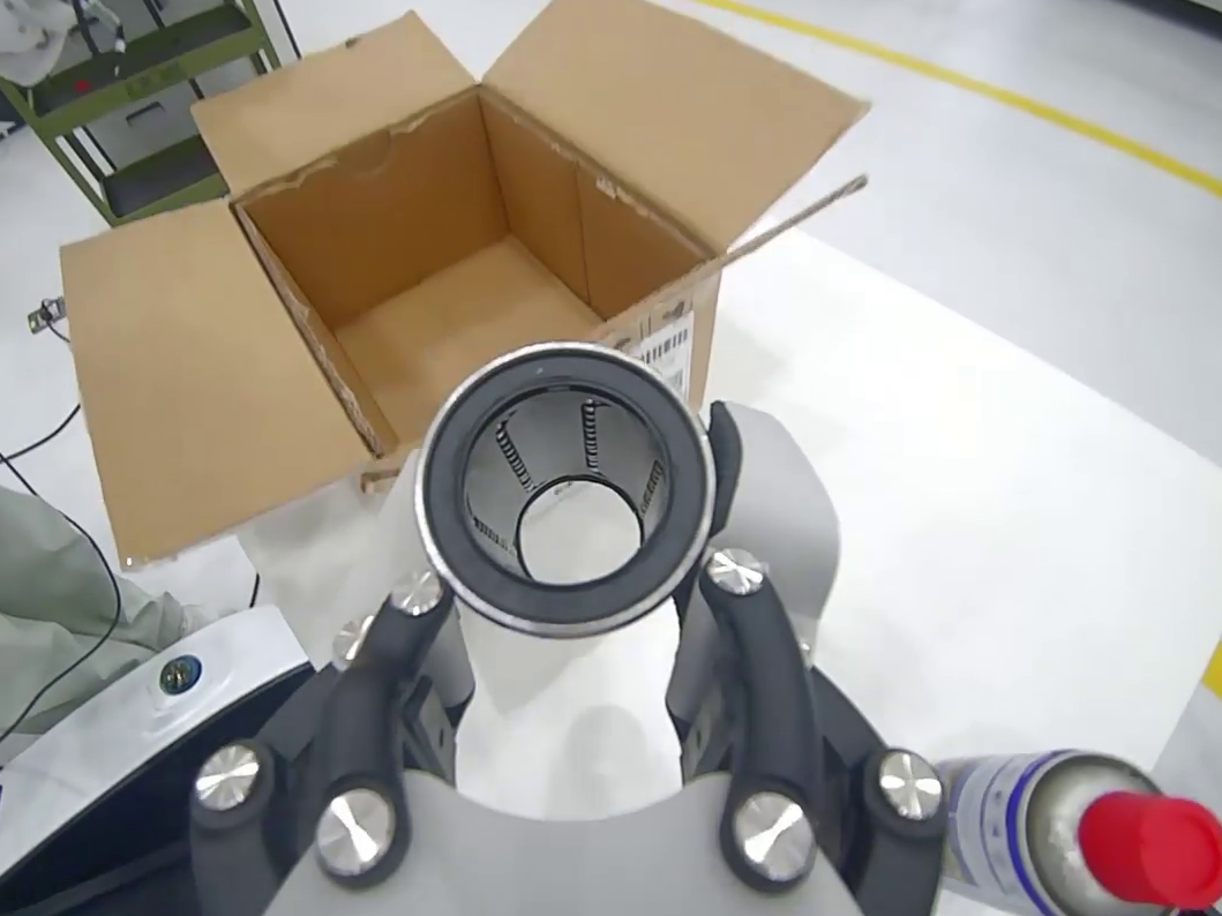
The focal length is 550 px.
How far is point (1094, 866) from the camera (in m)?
0.161
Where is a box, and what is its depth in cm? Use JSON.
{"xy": [414, 220], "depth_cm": 51.9}
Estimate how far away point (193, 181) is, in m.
1.654
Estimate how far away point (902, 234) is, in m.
1.434
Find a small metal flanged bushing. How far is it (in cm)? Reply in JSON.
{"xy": [542, 419], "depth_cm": 11.3}
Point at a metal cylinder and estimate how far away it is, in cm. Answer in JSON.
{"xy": [1014, 855], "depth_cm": 18.4}
